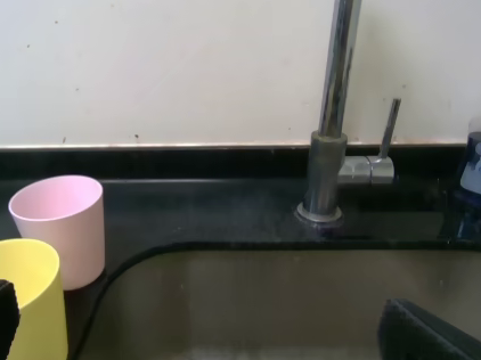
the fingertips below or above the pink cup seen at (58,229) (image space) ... Below.
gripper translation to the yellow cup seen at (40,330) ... Left: 9.8 cm, then down: 11.5 cm, then forward: 8.0 cm.
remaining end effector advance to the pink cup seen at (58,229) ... 16.7 cm.
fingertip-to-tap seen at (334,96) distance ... 34.3 cm.
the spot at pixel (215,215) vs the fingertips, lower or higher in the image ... Higher.
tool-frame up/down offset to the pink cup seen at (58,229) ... Down: 10.2 cm.
